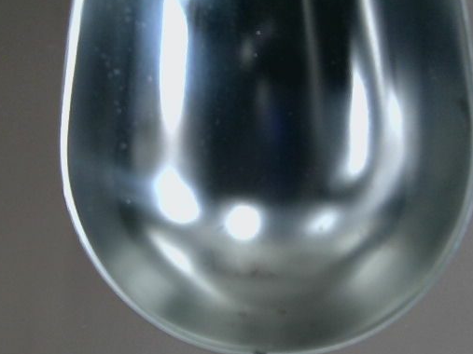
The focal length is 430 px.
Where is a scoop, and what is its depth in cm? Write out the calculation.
Location: (272, 150)
Edges: (67, 203), (472, 203)
Size in pixels = 472 - 67 = 405 px
Actual size ≈ 12.2 cm
Depth = focal length × actual size / size in pixels = 430 × 12.2 / 405 = 13.0 cm
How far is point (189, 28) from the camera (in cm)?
12.4
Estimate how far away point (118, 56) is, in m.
0.125
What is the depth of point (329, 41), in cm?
12.7
